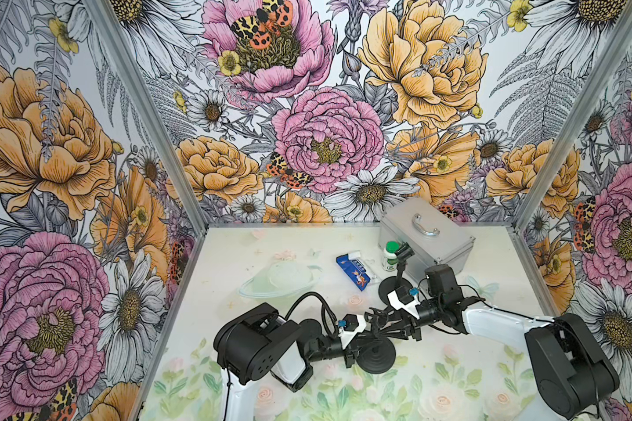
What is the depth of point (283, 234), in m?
1.22
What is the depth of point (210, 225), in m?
1.27
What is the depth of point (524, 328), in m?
0.53
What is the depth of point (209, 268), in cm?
111.5
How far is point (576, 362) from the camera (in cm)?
50.3
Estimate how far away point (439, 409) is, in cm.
83.2
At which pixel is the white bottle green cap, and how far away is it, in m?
(389, 262), 1.072 m
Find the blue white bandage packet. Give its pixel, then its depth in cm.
(352, 263), 107.9 cm
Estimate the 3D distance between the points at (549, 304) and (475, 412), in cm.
47.9
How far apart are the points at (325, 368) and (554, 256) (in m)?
0.81
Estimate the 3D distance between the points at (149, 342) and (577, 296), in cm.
124.6
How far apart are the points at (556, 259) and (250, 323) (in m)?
0.98
